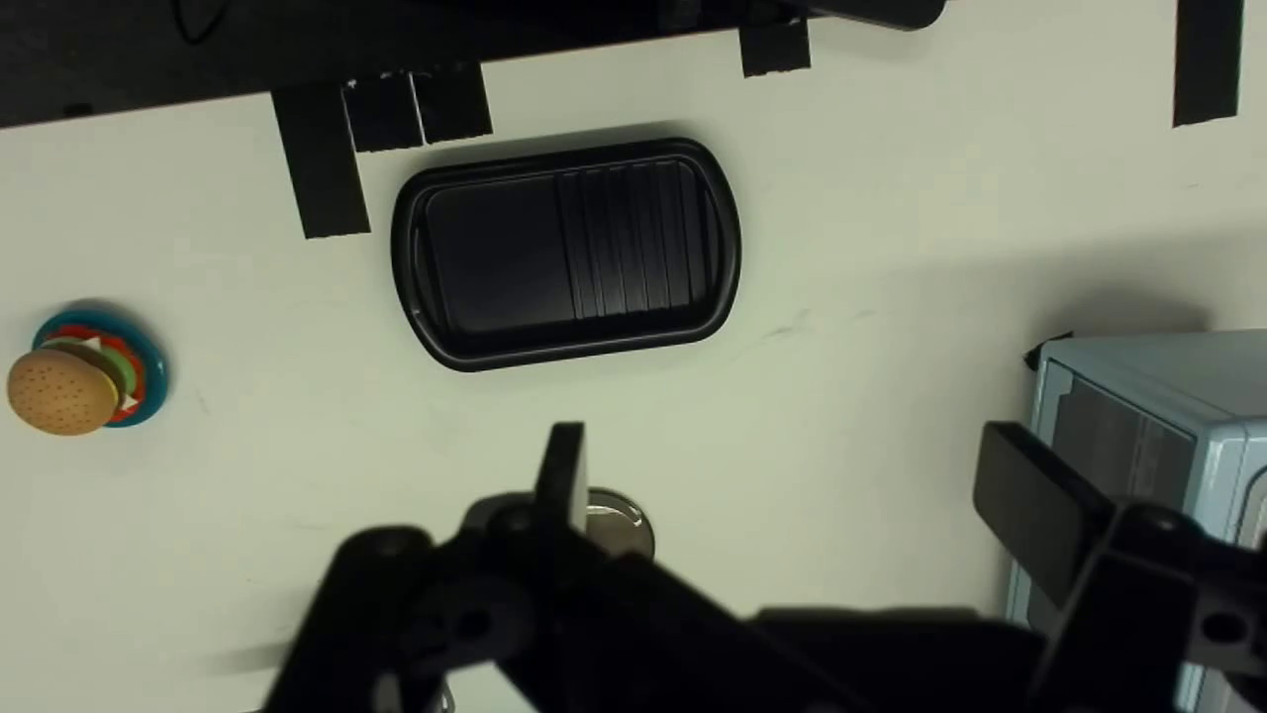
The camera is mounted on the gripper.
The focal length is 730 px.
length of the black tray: 25.6 centimetres
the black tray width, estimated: 15.2 centimetres
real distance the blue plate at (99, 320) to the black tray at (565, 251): 35.7 centimetres
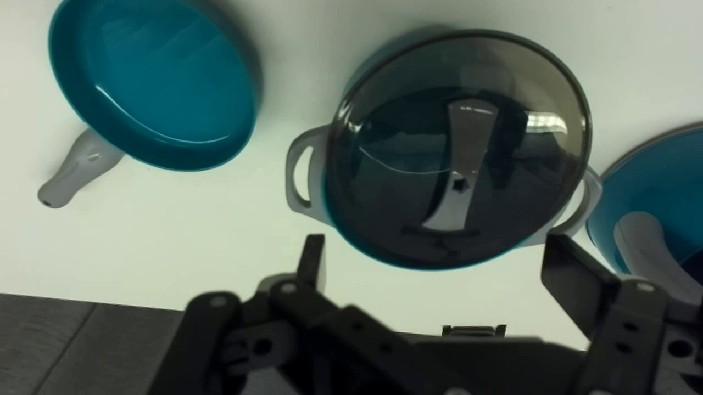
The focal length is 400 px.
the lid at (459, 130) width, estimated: 11.1 centimetres
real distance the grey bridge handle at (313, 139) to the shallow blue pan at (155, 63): 13.5 centimetres
